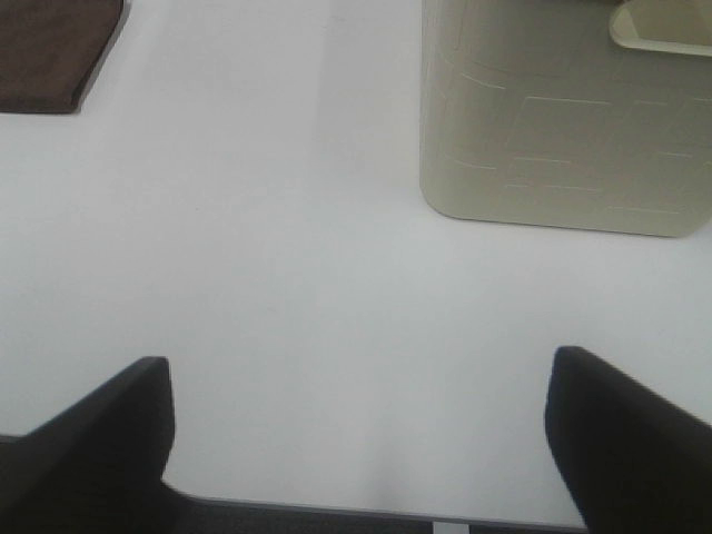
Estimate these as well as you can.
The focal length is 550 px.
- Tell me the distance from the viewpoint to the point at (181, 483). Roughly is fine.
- 0.32 m.
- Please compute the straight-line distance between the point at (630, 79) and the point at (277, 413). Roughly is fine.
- I get 0.27 m.
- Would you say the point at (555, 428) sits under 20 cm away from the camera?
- yes
